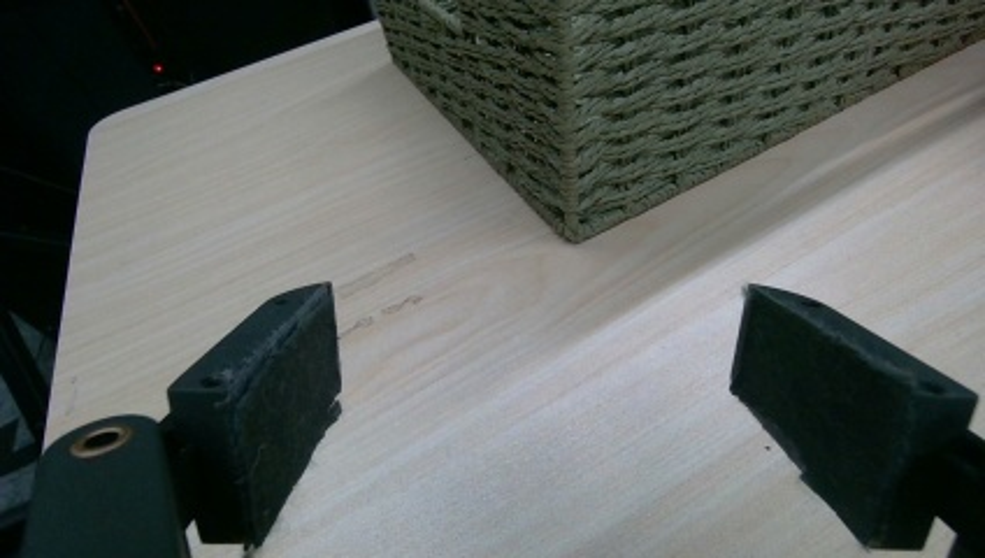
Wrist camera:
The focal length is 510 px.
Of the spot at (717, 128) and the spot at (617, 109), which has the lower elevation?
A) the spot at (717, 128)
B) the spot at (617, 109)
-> A
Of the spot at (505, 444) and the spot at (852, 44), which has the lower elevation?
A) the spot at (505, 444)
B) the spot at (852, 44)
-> A
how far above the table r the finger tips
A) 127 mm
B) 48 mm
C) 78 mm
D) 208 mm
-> C
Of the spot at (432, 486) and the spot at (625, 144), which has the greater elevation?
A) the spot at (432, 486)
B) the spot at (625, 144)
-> B
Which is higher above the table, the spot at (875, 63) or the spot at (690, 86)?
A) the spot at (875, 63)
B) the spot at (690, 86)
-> B
